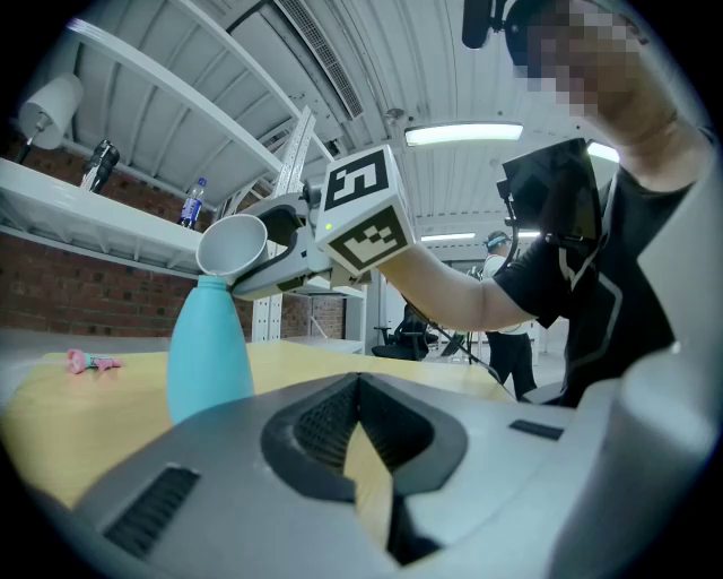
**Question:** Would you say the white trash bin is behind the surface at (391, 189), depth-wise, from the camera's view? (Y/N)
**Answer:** I can't find the white trash bin in this picture.

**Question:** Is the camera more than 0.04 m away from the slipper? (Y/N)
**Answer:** I can't spot any slipper.

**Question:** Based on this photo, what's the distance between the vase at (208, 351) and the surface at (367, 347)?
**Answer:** ~2.29 m

